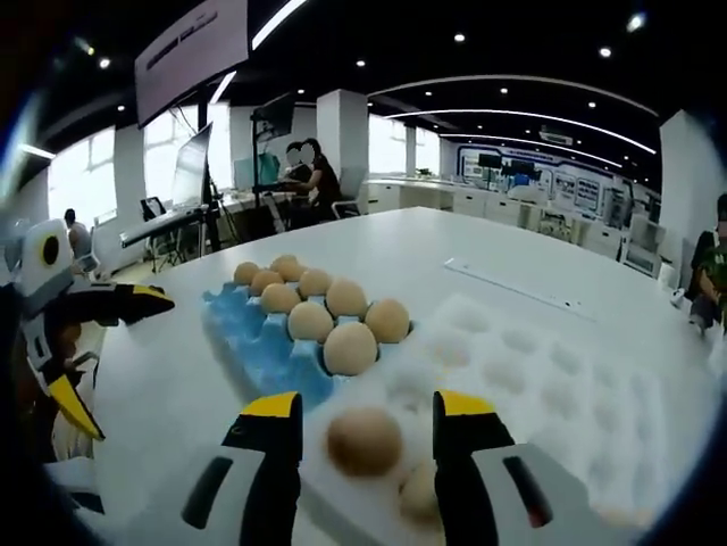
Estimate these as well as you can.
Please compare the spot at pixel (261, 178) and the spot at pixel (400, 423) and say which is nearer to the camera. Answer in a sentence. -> The spot at pixel (400, 423) sits closer.
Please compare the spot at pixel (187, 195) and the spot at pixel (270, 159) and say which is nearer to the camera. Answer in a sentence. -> The spot at pixel (187, 195) sits closer.
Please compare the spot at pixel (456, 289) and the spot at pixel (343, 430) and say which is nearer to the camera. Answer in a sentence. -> The spot at pixel (343, 430) sits closer.
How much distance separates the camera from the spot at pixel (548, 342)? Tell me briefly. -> Estimated at 17.7 cm.
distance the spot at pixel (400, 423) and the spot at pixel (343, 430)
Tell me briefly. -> About 3.8 cm apart.
